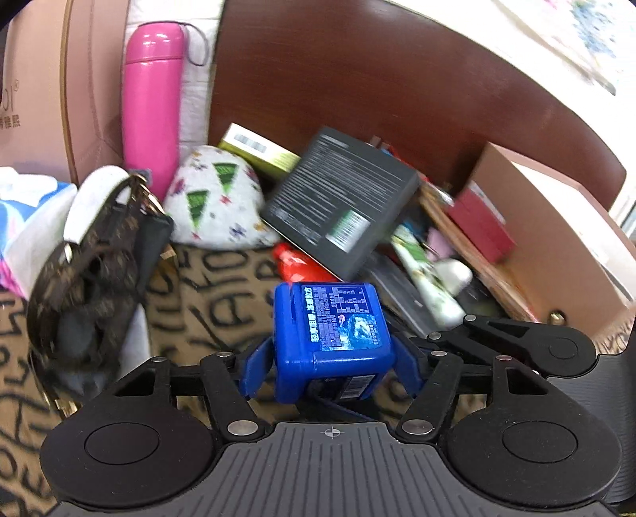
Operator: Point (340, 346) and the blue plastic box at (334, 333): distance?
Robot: 7 mm
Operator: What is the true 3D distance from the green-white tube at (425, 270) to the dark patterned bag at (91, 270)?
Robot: 251 mm
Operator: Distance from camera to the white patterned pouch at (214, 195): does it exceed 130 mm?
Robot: yes
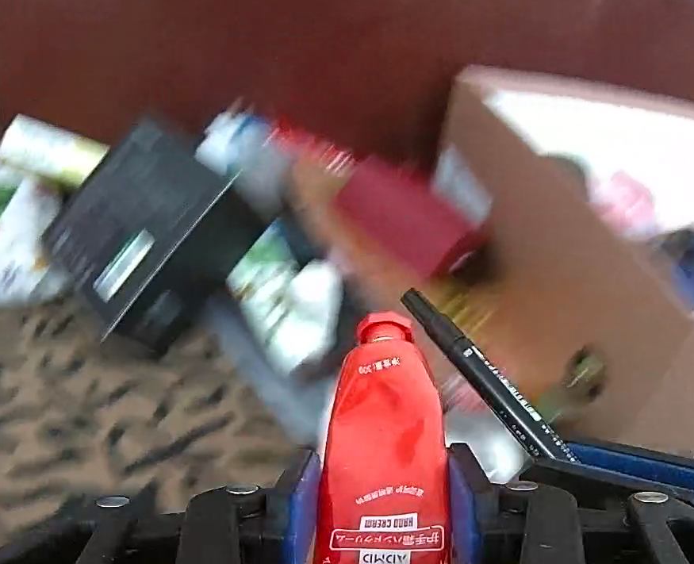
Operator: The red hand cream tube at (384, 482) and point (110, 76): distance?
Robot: 357 mm
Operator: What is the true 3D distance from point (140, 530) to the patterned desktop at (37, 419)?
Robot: 205 mm
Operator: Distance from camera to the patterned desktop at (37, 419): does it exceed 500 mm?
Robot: no
